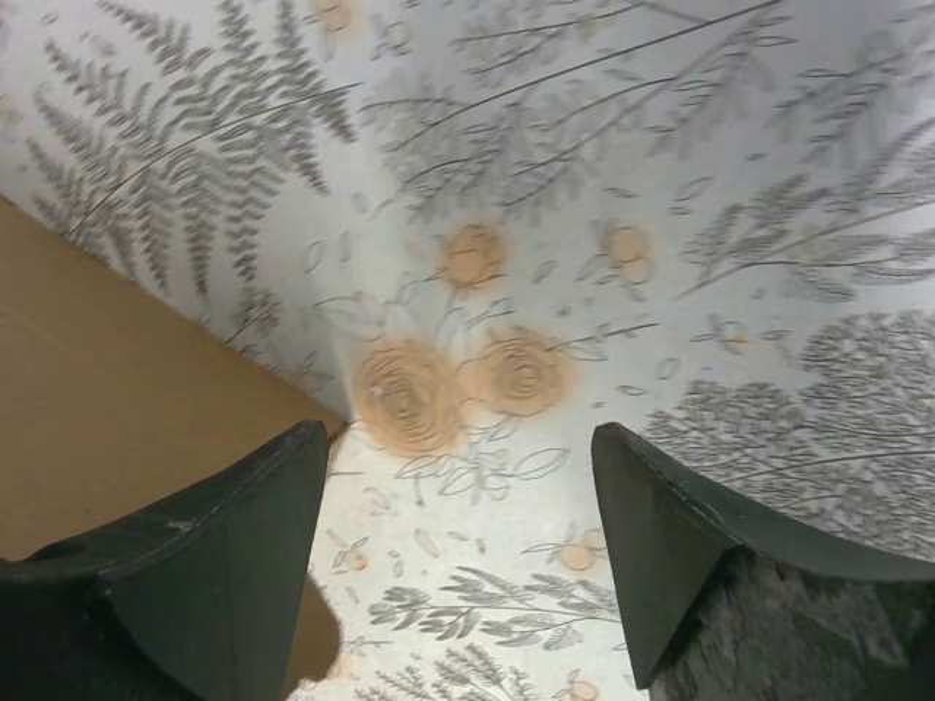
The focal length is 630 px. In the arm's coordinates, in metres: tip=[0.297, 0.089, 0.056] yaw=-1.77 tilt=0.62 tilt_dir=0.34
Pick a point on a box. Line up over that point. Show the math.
Box: at (44, 402)
Going straight down, the gripper lands at: (519, 360)
Gap right in the image ≈ -0.113 m
Gap up in the image ≈ 0.000 m
Image right, in the arm's axes = (cos(yaw), sin(yaw)) = (cos(-1.77), sin(-1.77)) = (-0.198, -0.980)
Image up, in the arm's axes = (-sin(yaw), cos(yaw)) = (0.980, -0.198)
Move = gap right × image right + gap up × image up = -0.113 × (-0.198, -0.980) + 0.000 × (0.980, -0.198) = (0.022, 0.111) m
New position = tip + move = (0.297, 0.089) + (0.022, 0.111) = (0.319, 0.200) m
Distance to move = √(0.022² + 0.111²) = 0.113 m
Lined up already (within 0.02 m)? 0.113 ≥ 0.02, so no
